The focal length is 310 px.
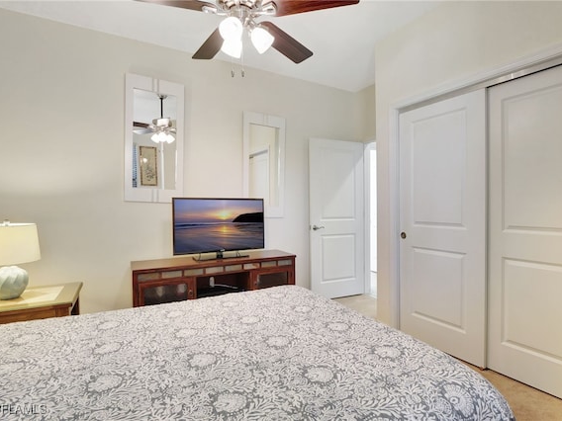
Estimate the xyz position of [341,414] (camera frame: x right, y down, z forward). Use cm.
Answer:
(15, 49, 74)

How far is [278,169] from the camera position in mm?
3667

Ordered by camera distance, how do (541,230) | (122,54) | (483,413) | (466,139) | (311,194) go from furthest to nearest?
(311,194), (122,54), (466,139), (541,230), (483,413)

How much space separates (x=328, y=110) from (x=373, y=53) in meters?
0.96

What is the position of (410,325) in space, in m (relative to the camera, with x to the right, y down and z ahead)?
(1.14, 1.02, 2.72)

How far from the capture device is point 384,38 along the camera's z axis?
287 cm

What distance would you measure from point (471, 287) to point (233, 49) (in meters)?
2.27

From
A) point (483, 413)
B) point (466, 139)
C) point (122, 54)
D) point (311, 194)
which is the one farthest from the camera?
point (311, 194)

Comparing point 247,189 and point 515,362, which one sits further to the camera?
point 247,189

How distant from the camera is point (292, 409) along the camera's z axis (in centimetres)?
76

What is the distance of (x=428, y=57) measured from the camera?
2.50m

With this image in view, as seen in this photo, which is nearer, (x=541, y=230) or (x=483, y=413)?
(x=483, y=413)

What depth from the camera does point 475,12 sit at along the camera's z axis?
2.17 meters

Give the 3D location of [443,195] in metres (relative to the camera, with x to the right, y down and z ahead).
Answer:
(1.29, -0.12, 2.42)

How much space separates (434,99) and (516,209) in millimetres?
1082

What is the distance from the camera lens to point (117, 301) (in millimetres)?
2888

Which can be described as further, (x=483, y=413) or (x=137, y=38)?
(x=137, y=38)

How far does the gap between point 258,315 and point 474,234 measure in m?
1.71

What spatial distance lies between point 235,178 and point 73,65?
169 cm

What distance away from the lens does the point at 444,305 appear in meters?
2.43

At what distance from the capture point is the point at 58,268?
8.82 ft

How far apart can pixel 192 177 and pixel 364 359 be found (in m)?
2.63

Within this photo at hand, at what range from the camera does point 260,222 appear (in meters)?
3.28
